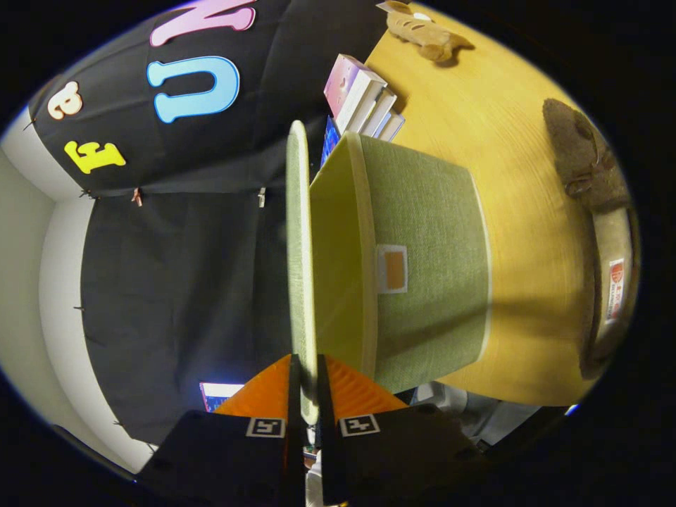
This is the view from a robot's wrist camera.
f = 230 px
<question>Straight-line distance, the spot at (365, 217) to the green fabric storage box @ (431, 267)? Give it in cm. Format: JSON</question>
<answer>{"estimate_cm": 8.1}</answer>
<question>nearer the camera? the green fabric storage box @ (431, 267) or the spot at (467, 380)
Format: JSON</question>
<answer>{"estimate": "green fabric storage box @ (431, 267)"}</answer>
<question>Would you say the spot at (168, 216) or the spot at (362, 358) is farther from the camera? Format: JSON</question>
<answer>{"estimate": "spot at (168, 216)"}</answer>
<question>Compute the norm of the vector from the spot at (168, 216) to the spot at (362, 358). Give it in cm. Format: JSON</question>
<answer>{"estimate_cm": 116.0}</answer>
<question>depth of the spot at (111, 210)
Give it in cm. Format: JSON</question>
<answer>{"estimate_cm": 77.3}</answer>
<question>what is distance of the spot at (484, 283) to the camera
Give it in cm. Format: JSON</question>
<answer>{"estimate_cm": 22.8}</answer>
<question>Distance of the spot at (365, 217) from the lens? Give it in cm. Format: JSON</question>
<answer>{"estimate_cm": 17.6}</answer>
